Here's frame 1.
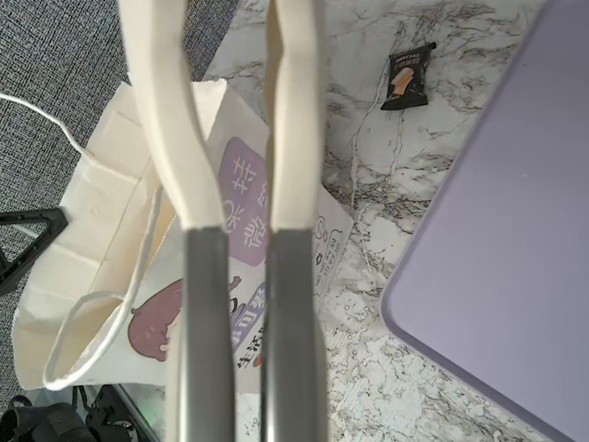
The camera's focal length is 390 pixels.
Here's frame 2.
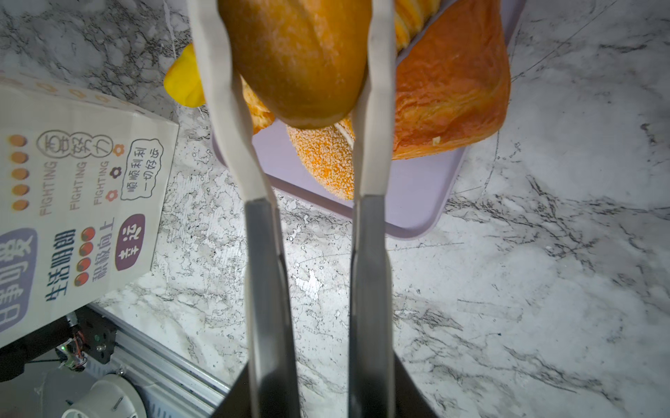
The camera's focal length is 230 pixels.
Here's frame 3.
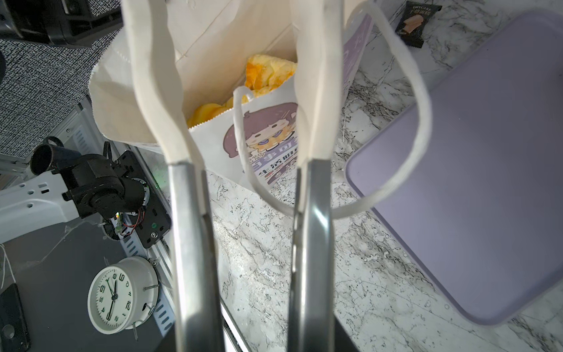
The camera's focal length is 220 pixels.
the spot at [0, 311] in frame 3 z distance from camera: 0.454 metres
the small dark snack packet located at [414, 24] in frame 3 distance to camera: 0.386 metres
